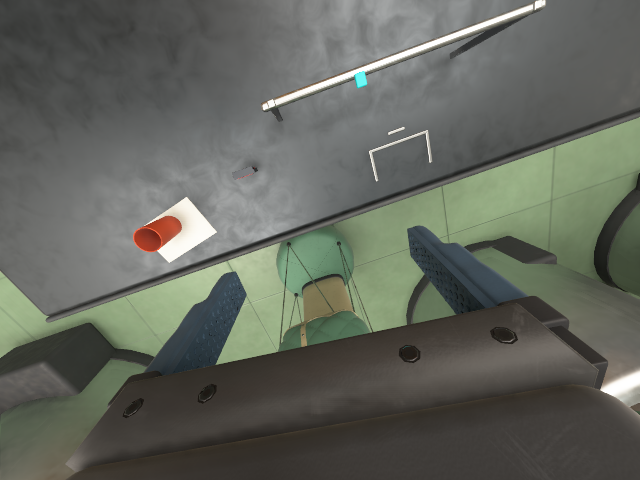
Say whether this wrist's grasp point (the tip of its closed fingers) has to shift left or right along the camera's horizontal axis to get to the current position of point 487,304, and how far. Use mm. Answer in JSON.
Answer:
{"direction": "right", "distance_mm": 53}

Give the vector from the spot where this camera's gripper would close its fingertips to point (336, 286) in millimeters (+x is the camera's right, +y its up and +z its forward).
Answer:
(98, -266, 1268)

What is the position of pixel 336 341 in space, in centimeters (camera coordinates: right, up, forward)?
(0.4, -2.7, 6.3)

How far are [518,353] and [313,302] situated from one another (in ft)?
4.401

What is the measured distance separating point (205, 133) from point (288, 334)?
68.4 centimetres

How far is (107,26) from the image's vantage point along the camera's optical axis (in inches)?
21.02

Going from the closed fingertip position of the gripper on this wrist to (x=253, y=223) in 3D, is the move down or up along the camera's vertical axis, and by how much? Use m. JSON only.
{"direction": "up", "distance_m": 0.067}

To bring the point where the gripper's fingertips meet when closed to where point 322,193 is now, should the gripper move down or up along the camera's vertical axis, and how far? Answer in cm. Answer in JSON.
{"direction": "up", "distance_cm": 15.7}

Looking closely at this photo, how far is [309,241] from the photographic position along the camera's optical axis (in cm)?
145.3

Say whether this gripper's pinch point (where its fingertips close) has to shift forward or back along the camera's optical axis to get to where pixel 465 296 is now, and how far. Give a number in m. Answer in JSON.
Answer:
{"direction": "back", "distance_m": 0.064}

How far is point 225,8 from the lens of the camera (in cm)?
54.1

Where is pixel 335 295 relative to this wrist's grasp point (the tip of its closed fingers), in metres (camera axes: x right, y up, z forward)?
(0.087, -0.301, 1.186)

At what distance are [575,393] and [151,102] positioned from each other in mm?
816

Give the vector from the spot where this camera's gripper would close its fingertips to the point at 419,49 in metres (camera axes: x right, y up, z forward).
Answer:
(0.170, 0.344, 0.254)

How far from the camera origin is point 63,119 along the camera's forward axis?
23.23 inches

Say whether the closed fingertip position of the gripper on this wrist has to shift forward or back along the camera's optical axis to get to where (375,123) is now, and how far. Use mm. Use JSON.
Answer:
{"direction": "forward", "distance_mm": 508}

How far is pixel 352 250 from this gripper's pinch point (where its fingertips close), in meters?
1.453

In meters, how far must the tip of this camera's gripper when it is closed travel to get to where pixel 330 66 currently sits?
0.642

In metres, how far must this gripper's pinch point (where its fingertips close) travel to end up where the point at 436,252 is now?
0.068

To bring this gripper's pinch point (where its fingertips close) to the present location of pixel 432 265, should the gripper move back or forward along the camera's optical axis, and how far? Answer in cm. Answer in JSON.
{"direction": "back", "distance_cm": 3.9}
